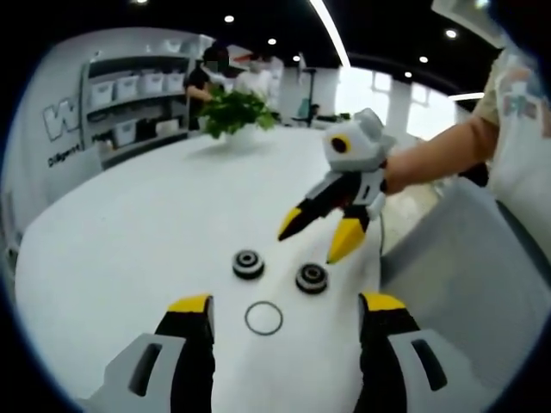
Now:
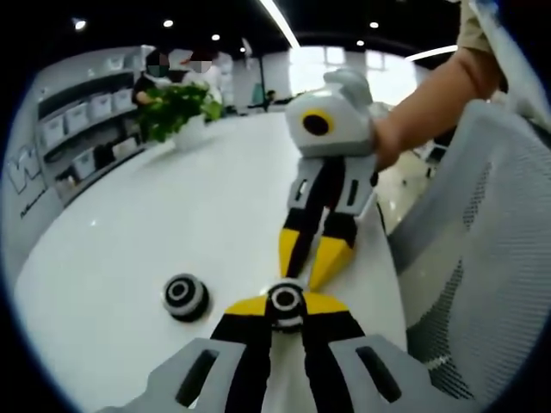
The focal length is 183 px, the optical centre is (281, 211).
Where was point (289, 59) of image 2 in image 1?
[339, 77]
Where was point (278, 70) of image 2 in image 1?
[326, 86]
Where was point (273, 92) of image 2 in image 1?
[317, 106]
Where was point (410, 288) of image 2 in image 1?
hidden
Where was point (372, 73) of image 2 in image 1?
[415, 106]
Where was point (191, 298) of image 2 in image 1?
[256, 261]
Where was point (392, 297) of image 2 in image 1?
[374, 289]
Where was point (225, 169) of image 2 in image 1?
[275, 180]
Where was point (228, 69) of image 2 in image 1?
[279, 74]
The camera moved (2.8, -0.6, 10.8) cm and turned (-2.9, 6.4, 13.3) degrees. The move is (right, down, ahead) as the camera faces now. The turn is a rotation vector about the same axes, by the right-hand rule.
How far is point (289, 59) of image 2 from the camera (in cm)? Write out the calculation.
Same point in image 1: (339, 77)
Lens distortion: too large to triangulate
Depth ≈ 361.4 cm
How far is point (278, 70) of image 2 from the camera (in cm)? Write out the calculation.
Same point in image 1: (326, 86)
Lens distortion: too large to triangulate
Depth ≈ 381.8 cm
